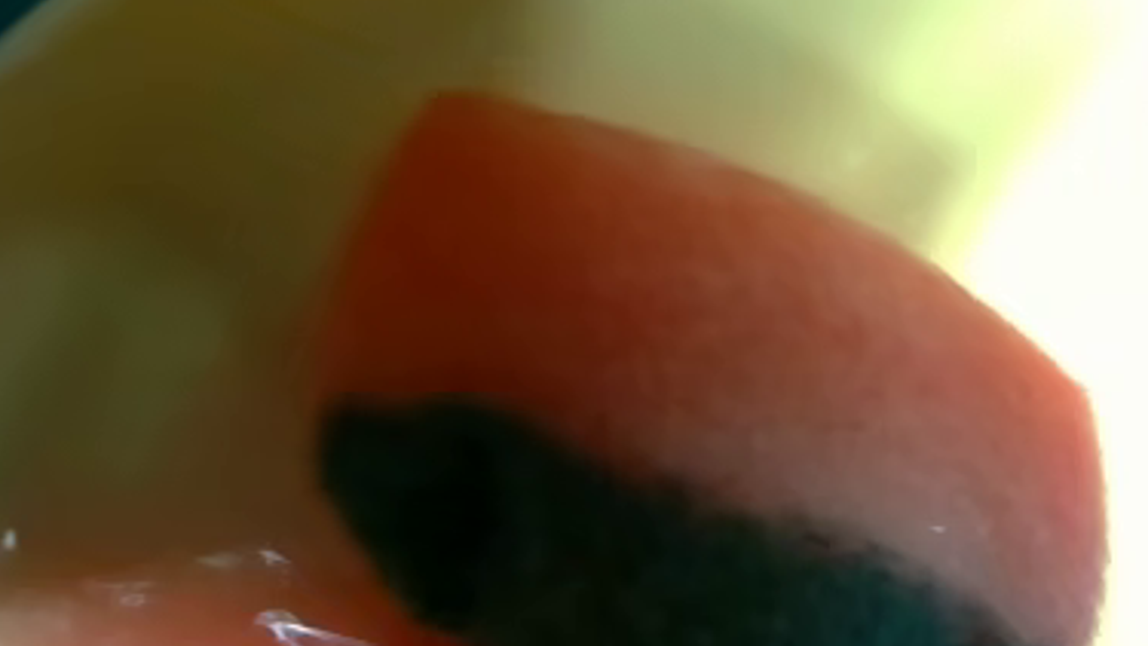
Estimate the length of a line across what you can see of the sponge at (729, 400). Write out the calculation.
Physical size ≈ 4.9 cm
Edges: (445, 629), (911, 256)
Size in the image = √((911 - 445)² + (629 - 256)²) = 597 px
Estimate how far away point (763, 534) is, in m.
0.07
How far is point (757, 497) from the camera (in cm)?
7.4
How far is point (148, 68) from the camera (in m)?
0.07
